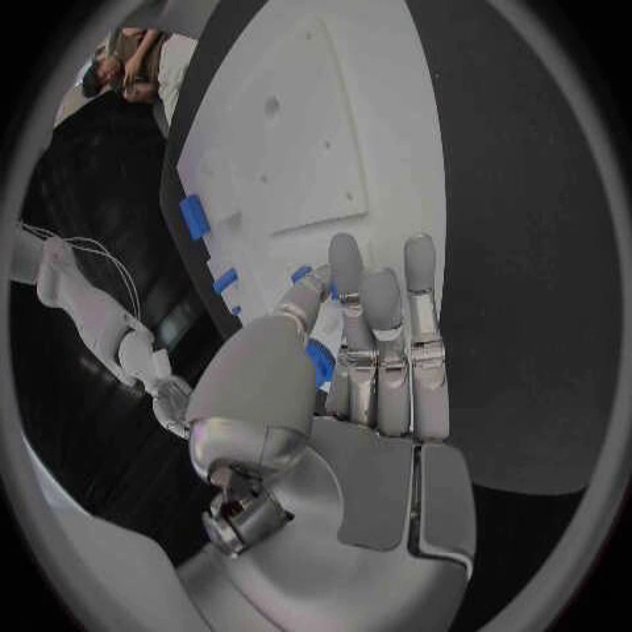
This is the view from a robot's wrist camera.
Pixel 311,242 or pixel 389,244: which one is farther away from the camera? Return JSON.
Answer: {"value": "pixel 311,242"}
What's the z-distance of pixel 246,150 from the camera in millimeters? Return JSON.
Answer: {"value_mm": 138}
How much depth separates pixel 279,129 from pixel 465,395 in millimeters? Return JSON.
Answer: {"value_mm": 50}
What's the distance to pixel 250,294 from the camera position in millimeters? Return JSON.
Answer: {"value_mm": 271}
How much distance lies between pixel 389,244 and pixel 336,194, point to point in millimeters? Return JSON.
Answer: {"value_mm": 51}
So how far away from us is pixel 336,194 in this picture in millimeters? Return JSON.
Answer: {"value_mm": 125}
